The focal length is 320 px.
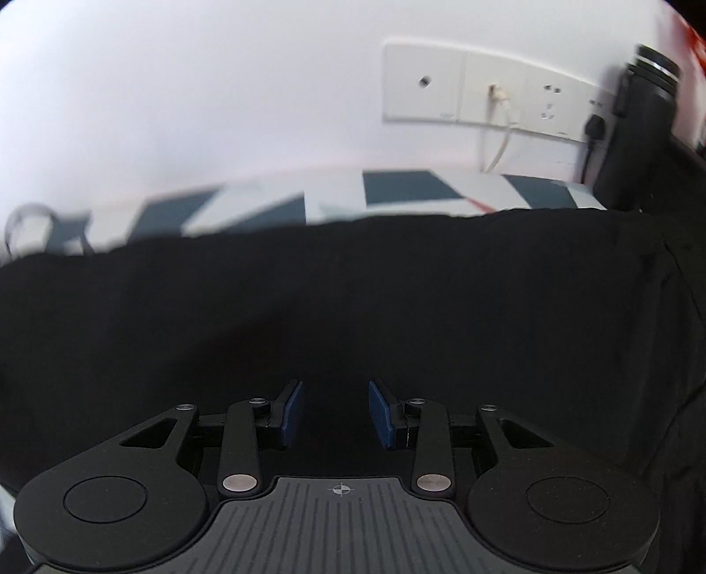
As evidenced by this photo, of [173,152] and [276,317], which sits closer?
[276,317]

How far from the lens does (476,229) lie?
26.2 centimetres

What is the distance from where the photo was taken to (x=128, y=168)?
30.9 centimetres

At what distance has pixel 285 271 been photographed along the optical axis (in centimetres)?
24.2

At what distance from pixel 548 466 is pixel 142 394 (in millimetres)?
208

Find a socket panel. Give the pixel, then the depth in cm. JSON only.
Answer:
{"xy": [486, 88], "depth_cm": 28.0}

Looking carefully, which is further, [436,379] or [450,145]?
[450,145]

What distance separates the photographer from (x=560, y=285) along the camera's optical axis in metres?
0.22

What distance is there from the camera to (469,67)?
0.862ft

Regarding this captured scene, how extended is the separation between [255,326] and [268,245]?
7.8cm

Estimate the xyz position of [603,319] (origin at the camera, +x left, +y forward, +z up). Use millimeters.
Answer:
(-207, 195, -9)

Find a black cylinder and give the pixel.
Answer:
[640, 119]

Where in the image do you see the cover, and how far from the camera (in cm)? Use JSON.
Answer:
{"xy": [382, 294], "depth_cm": 22.4}

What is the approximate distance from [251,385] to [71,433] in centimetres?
13.5

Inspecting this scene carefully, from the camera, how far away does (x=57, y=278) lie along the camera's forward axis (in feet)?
0.82

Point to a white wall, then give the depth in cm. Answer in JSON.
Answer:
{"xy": [177, 88], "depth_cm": 25.5}

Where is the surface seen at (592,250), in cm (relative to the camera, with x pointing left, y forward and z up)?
(-23.7, 23.7, 5.3)

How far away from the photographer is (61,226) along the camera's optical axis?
340mm

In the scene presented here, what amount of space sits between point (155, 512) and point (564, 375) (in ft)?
0.74

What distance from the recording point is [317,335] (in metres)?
0.21

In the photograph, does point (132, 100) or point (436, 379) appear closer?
point (436, 379)
